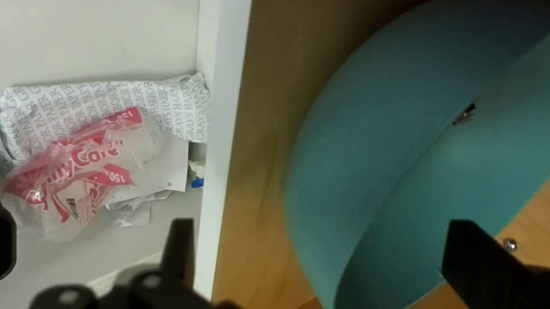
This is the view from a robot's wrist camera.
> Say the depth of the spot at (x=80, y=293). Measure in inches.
4 inches.
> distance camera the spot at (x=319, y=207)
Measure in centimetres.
18 centimetres.
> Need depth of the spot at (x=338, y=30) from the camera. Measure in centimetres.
19 centimetres.
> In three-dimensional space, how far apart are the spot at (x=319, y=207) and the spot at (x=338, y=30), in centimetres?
7 centimetres.
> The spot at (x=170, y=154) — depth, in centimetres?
83 centimetres.
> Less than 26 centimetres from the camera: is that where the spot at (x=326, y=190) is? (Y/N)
Y.
